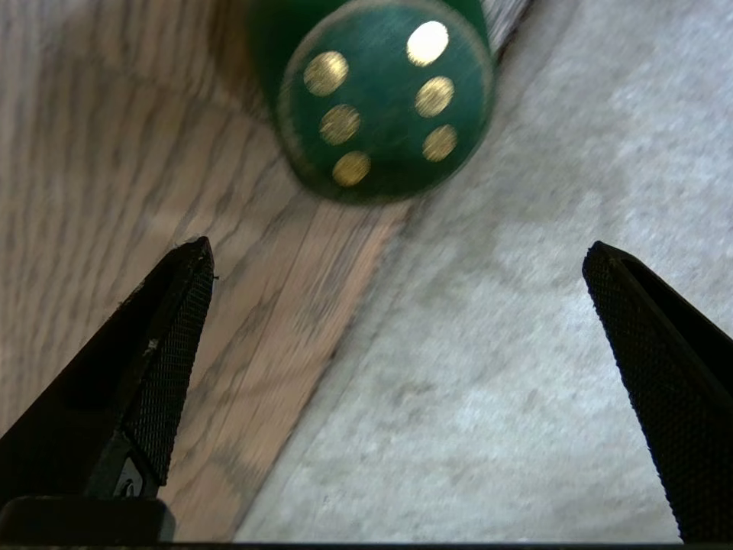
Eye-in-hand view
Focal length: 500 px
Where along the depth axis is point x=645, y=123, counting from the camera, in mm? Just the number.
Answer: 194
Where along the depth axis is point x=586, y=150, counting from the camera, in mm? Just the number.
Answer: 198
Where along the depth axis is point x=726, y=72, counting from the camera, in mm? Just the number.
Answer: 178
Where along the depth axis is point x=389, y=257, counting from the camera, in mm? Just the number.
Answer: 214
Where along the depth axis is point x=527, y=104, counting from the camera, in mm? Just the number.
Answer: 180
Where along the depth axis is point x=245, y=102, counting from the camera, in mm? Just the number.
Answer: 160
